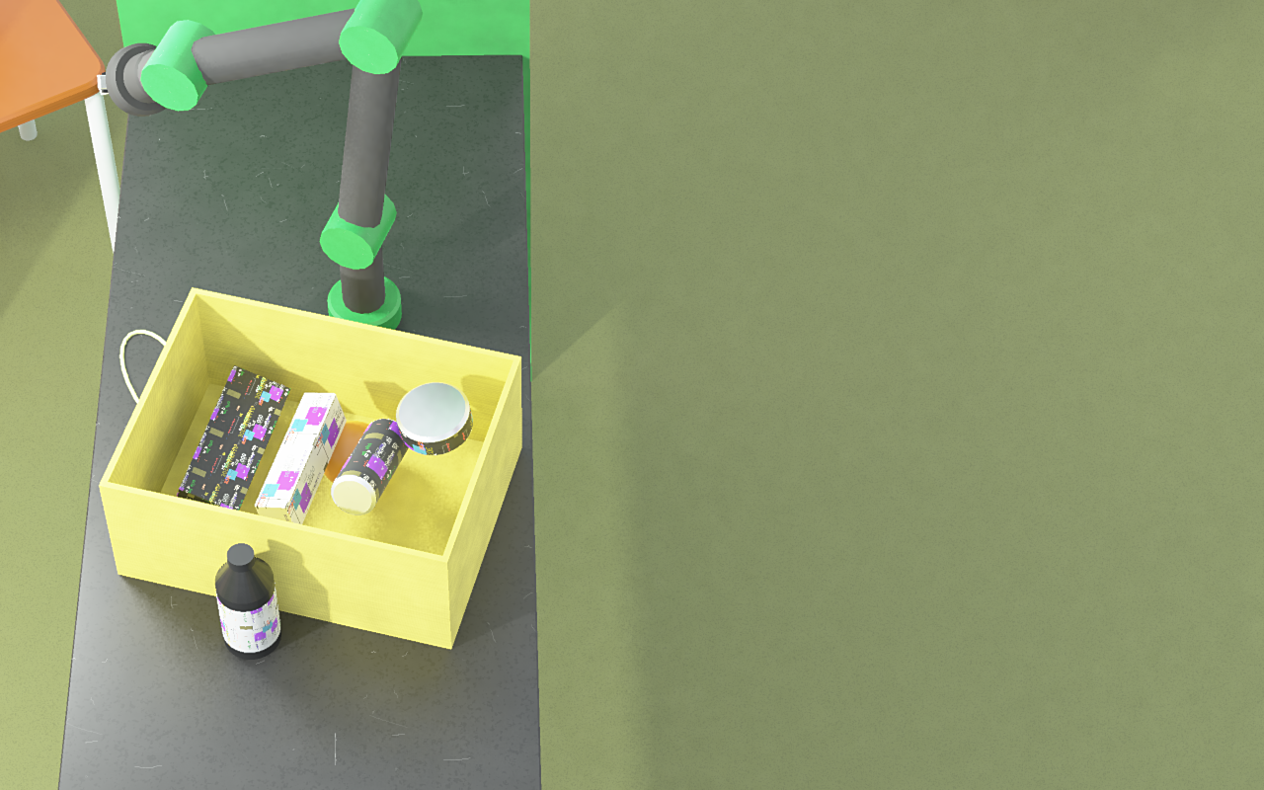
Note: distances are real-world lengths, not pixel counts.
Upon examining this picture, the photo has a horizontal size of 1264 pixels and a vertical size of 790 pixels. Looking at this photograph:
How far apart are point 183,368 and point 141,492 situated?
239 millimetres

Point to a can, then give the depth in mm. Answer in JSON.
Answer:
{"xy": [369, 468], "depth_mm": 2999}

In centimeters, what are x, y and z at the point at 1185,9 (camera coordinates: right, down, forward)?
(98.6, -68.7, 476.2)

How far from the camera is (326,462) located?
3079 millimetres

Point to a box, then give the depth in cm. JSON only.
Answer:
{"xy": [234, 440], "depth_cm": 310.5}

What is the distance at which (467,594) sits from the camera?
306.1 centimetres

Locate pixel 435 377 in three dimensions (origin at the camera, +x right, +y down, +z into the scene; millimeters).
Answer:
(-230, -20, 3140)

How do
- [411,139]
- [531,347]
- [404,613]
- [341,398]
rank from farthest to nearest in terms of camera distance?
[531,347] → [411,139] → [341,398] → [404,613]

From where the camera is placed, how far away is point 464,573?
301.4 centimetres

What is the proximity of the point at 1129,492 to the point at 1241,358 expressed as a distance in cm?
34.2

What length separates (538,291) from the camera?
4305mm

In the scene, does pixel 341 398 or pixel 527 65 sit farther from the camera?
pixel 527 65

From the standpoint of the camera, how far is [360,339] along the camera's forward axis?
3.119 metres

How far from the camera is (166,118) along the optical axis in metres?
3.545

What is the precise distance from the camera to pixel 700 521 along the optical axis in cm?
402.6

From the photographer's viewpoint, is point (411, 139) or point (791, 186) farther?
point (791, 186)

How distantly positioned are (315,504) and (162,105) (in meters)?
0.503

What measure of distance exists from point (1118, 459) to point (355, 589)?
1.558m

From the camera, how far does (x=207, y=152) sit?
350.7cm
